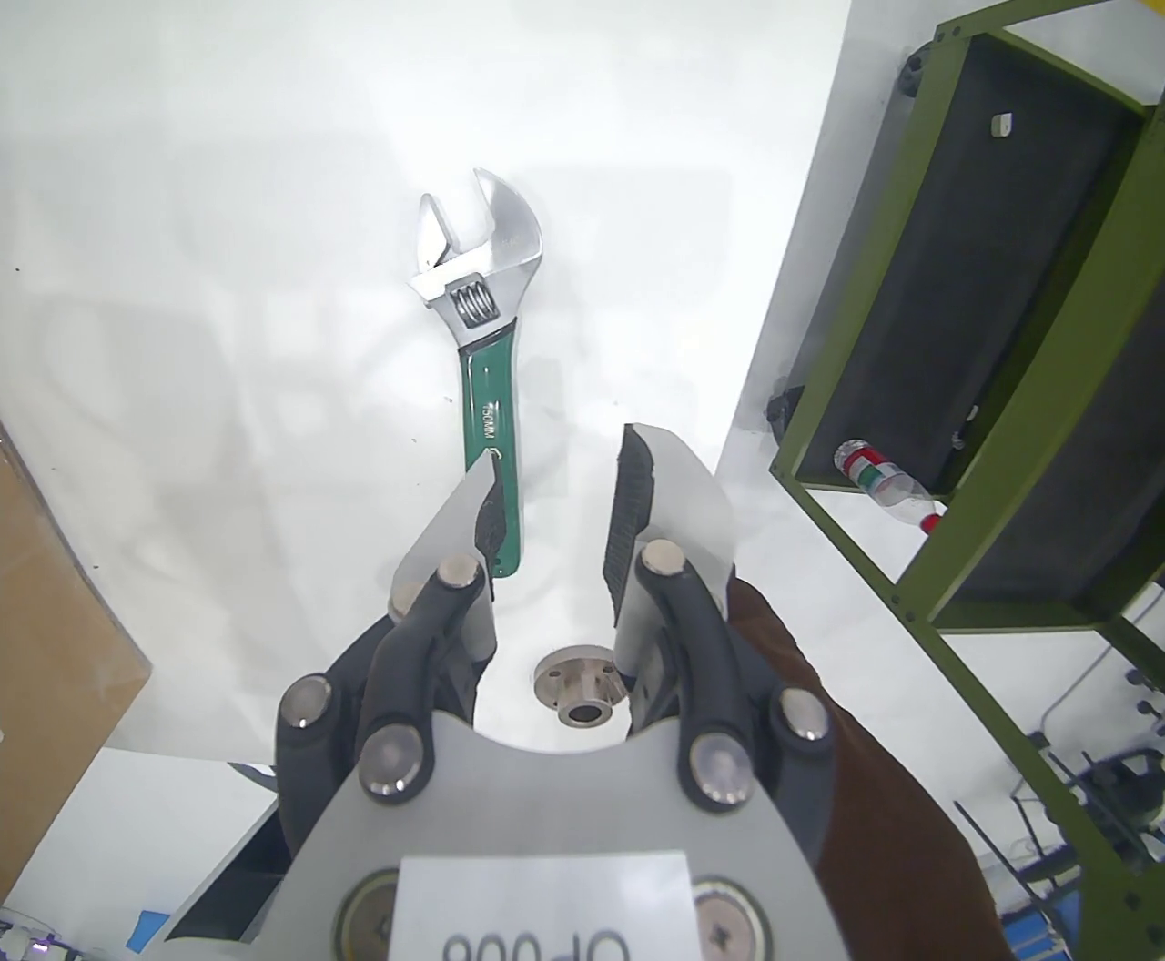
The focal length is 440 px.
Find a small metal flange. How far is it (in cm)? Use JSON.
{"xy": [584, 686], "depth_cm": 23.1}
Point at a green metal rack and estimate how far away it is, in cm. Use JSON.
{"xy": [908, 301], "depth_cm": 62.6}
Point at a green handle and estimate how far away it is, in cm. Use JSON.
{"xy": [491, 365], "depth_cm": 14.6}
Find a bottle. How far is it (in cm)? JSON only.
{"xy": [886, 477], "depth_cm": 66.3}
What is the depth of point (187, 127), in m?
0.113
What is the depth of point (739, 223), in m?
0.131
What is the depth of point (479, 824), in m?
0.053
